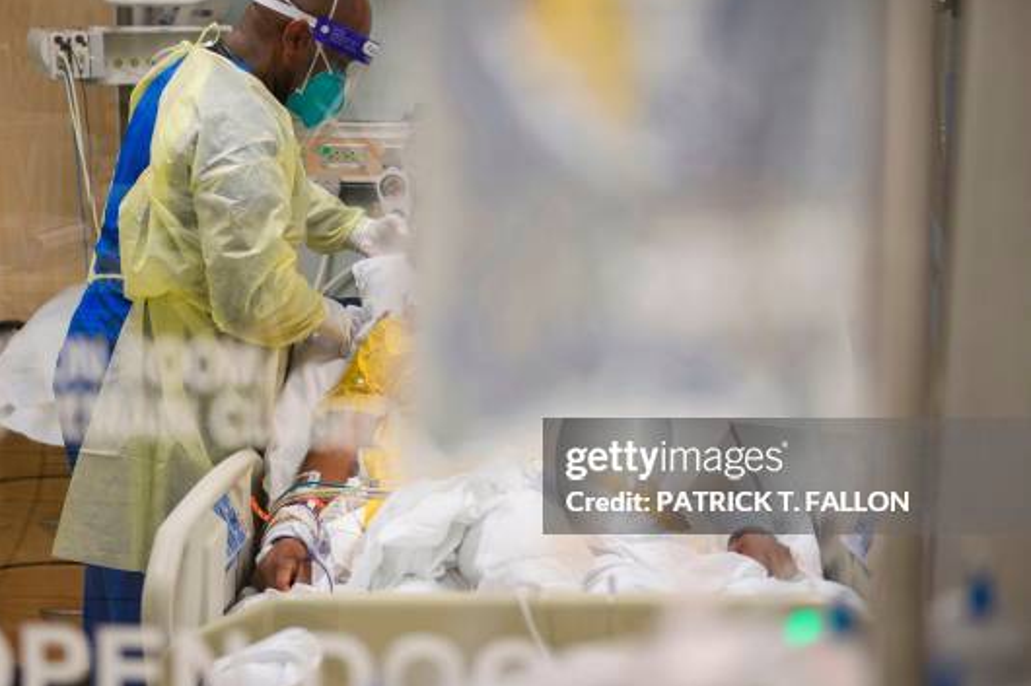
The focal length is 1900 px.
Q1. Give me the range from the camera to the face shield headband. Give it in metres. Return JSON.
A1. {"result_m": 3.19}

